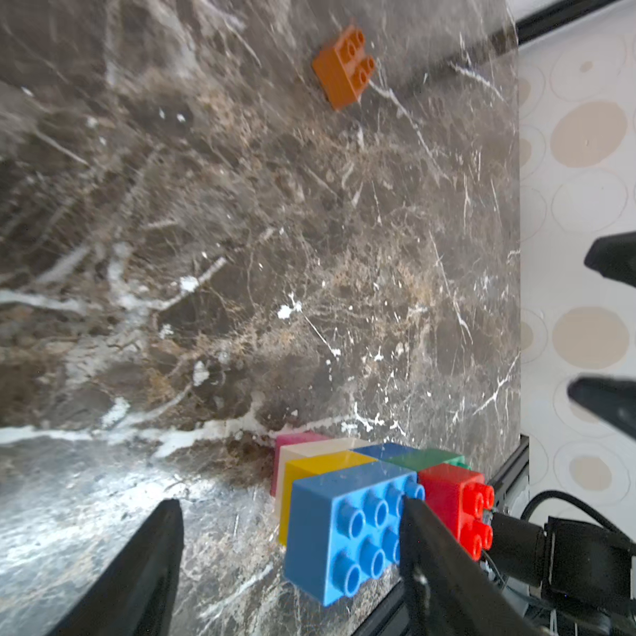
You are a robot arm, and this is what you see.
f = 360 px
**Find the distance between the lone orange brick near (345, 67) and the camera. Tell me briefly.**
The distance from the camera to the lone orange brick near (345, 67) is 22.3 centimetres.

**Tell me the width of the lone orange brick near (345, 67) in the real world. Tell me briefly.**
To grasp the lone orange brick near (345, 67), the gripper must open about 3.9 centimetres.

